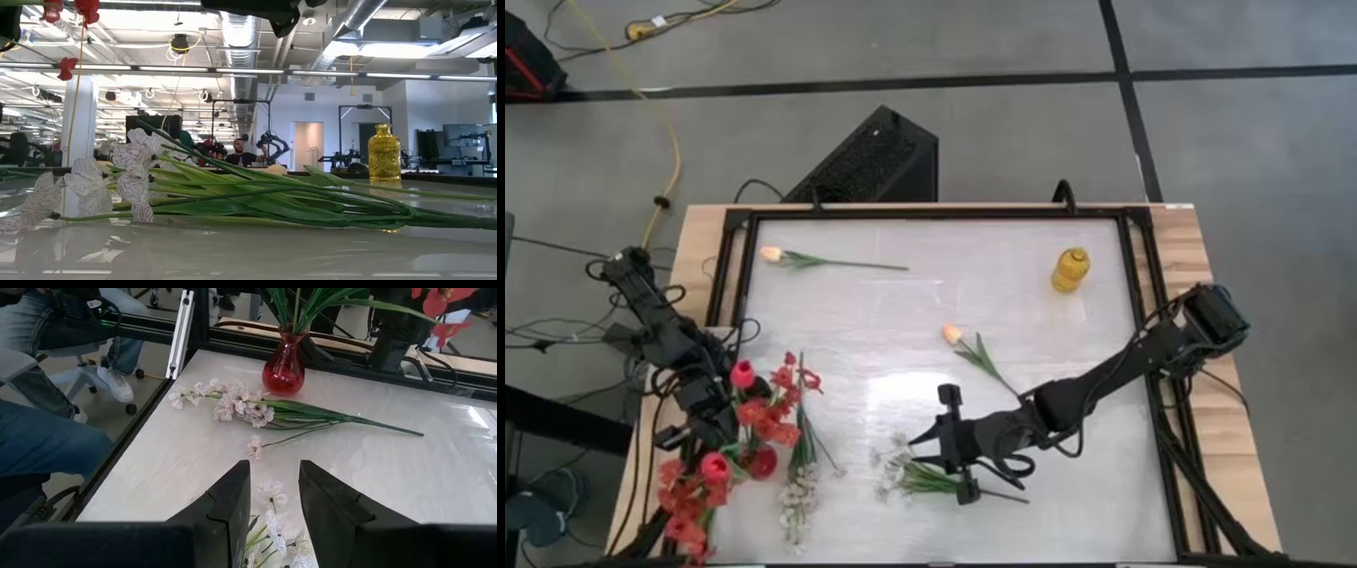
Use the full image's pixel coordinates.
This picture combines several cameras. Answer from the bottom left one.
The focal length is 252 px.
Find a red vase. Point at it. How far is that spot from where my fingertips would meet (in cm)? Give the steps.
Where the fingertips would meet: at (276, 471), depth ≈ 10.9 cm
Red vase: at (283, 369), depth ≈ 37.6 cm
Forward = object depth − fingertip depth = 37.6 − 10.9 = 26.7 cm
Right of the fingertips ≈ 3.7 cm
Down from the fingertips ≈ -10.7 cm
Straight-line distance = √(forward² + right² + down²) = √(26.7² + 3.7² + (-10.7)²) = 29.0 cm
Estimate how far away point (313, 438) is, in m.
0.35
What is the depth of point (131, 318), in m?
0.52
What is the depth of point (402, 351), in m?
0.43
